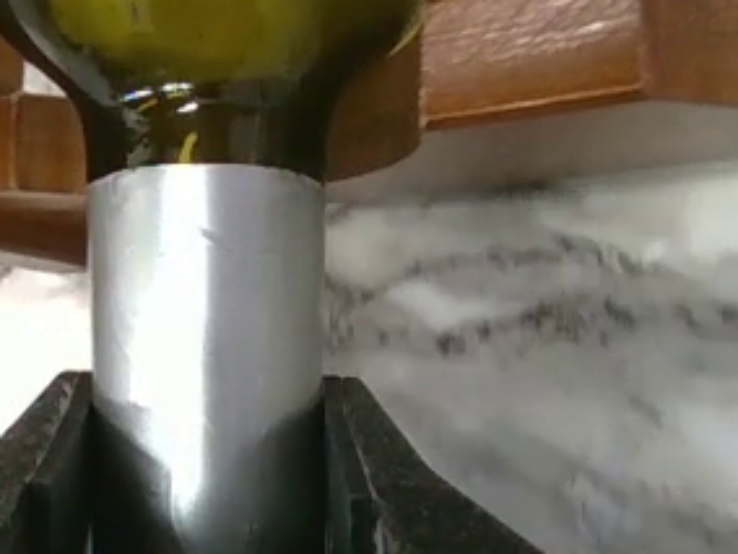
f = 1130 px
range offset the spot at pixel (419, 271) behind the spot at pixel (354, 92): 4 centimeters
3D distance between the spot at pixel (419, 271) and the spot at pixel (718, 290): 4 centimeters
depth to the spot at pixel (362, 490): 10 centimeters
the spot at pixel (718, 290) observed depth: 15 centimeters
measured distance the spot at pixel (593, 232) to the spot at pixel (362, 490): 7 centimeters
